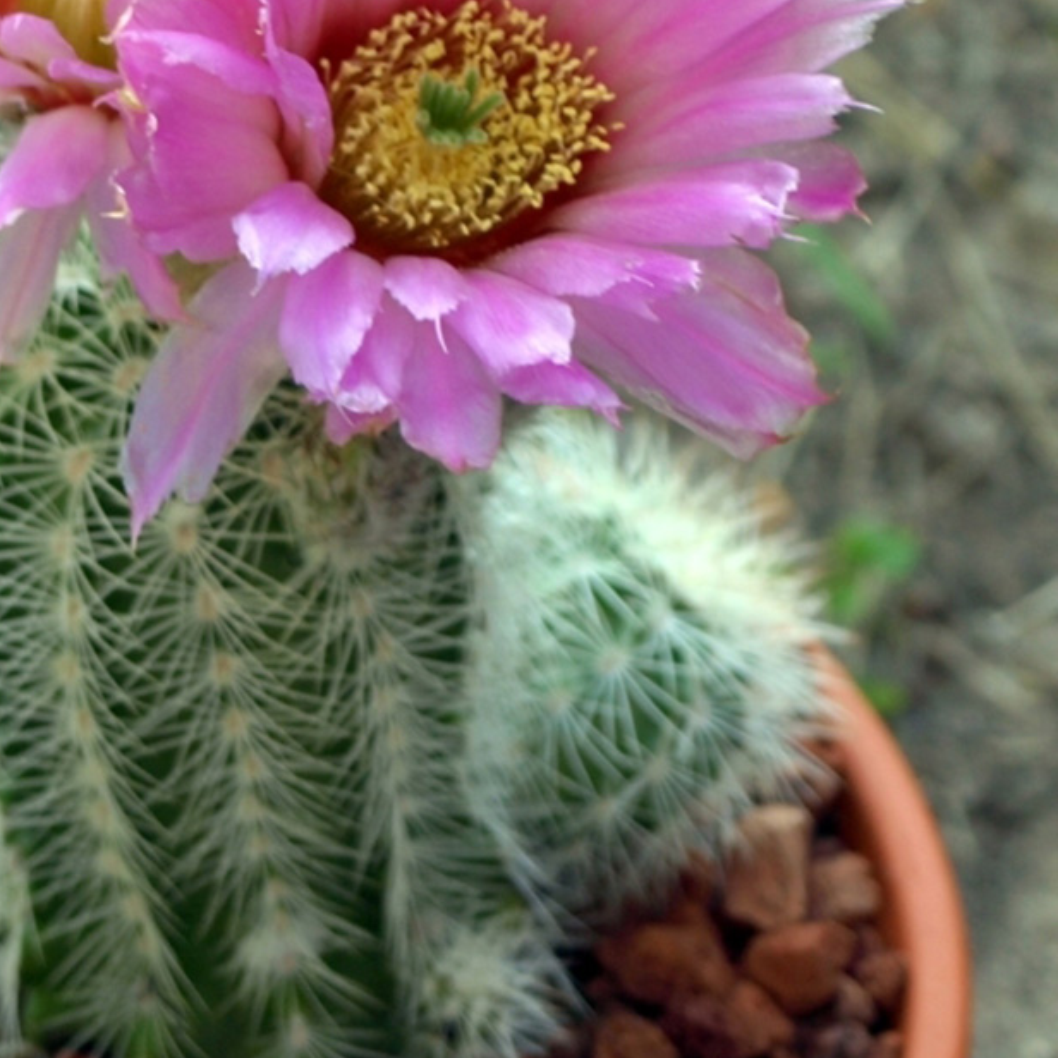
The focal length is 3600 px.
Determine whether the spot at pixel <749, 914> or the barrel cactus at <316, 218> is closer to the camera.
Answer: barrel cactus at <316, 218>
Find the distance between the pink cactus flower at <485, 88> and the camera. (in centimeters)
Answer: 27.2
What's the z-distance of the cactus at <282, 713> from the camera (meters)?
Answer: 0.302
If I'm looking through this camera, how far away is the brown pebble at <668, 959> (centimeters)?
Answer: 33.7
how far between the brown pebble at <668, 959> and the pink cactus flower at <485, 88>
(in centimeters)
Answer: 10.4
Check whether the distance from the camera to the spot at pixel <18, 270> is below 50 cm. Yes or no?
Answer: yes
